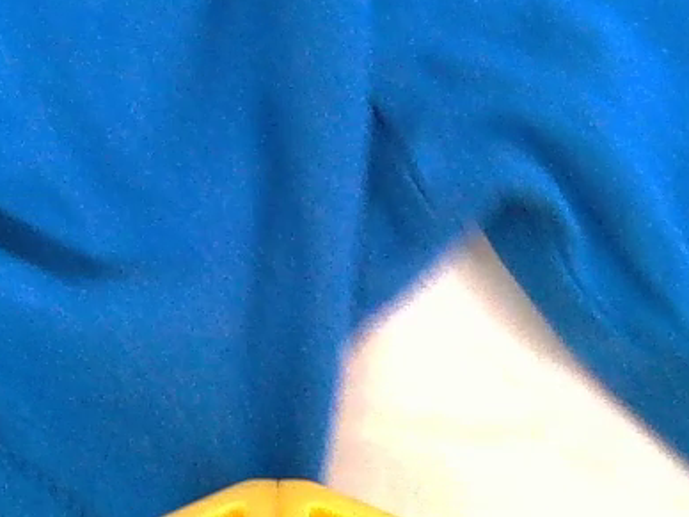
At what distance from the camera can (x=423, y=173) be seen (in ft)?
0.349

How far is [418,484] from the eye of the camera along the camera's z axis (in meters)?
0.104

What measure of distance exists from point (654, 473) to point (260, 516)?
0.063m

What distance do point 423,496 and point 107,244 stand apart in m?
0.060

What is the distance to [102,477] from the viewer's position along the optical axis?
0.100 metres

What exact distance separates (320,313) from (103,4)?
59 millimetres

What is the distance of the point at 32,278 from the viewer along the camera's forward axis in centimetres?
10.0

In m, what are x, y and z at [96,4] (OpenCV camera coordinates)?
(-0.039, -0.040, 0.106)

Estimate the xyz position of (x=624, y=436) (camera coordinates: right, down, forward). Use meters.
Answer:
(0.041, 0.027, 0.109)

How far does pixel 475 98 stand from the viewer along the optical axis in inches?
4.25

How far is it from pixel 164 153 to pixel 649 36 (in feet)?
0.258

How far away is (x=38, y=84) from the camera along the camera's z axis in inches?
4.08

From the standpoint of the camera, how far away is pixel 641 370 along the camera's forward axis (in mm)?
108

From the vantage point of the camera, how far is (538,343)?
0.356 ft

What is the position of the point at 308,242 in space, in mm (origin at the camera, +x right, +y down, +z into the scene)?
(-6, -2, 104)

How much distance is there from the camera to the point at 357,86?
10.4 centimetres

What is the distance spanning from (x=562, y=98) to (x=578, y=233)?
2.0 cm
